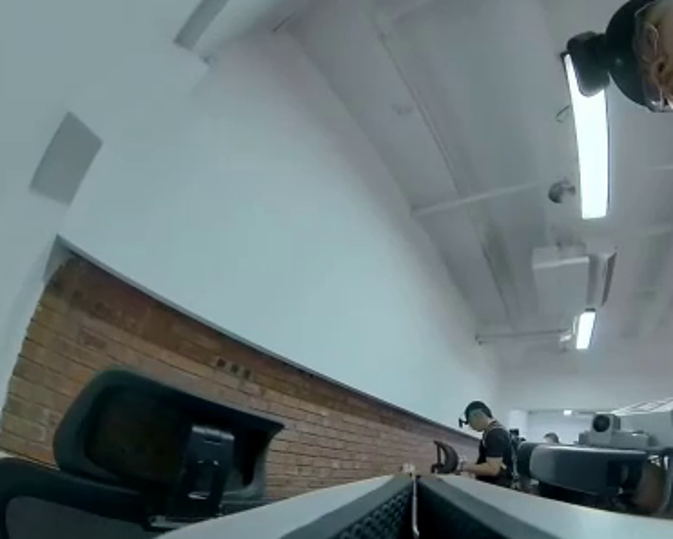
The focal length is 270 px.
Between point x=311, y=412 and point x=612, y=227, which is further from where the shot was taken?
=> I think point x=612, y=227.
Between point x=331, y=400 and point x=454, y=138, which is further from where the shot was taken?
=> I think point x=454, y=138.
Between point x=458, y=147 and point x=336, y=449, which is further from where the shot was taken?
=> I think point x=458, y=147.
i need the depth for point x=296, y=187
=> Maybe 4.8 feet.
